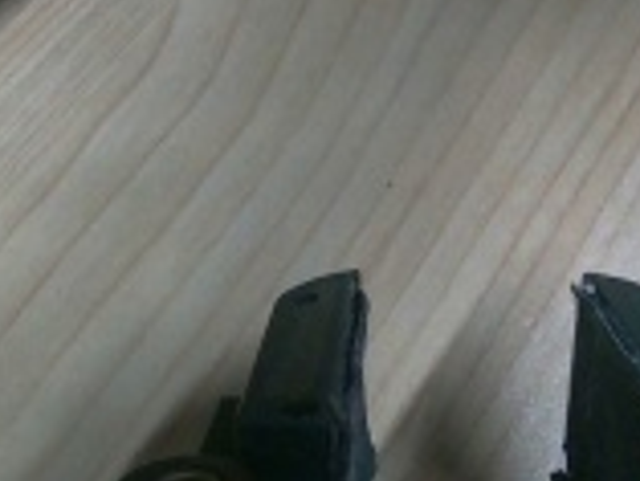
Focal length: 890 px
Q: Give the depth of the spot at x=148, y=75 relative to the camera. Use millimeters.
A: 146 mm
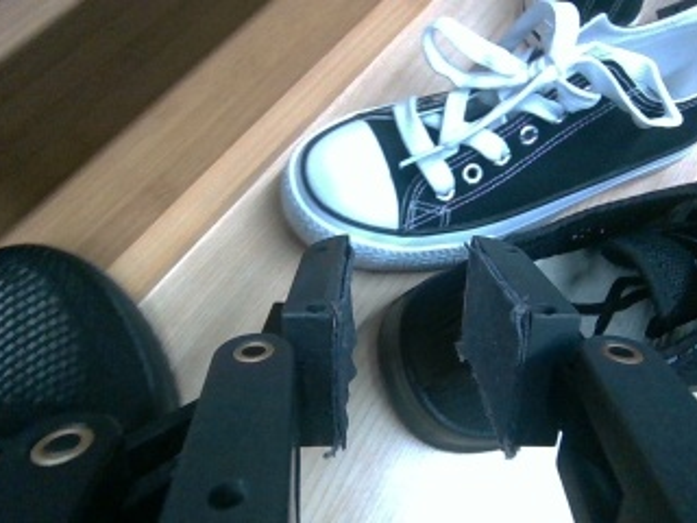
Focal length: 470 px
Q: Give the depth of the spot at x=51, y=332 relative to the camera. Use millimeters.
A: 182 mm
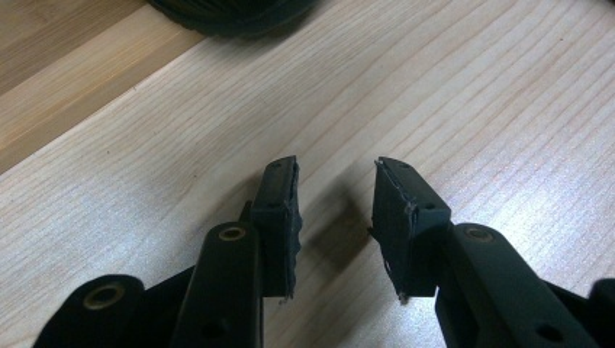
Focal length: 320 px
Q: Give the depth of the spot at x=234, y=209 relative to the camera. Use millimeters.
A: 116 mm
